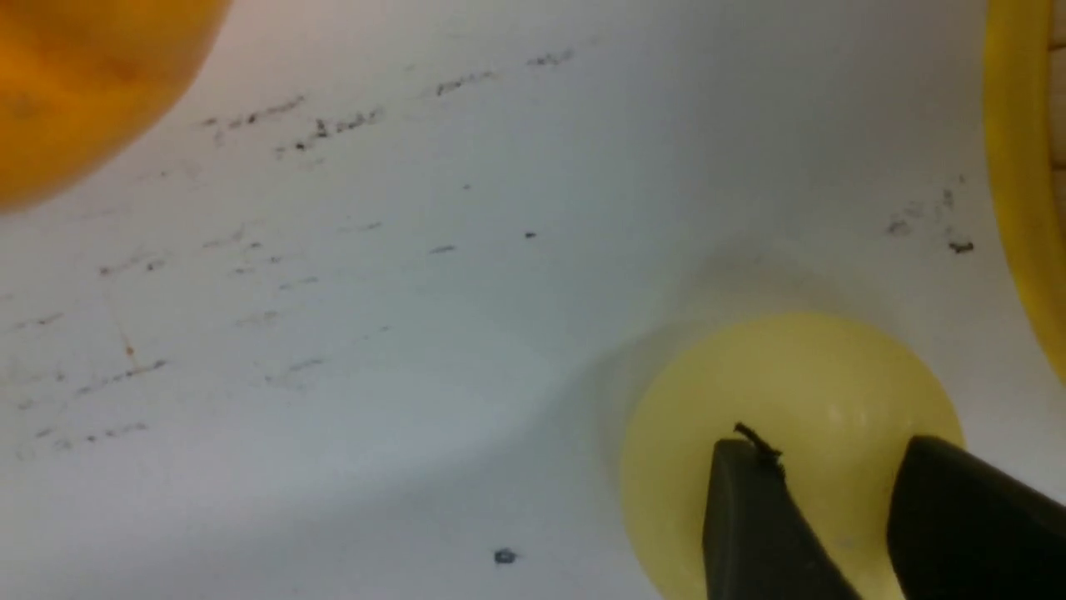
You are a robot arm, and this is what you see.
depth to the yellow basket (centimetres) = 12
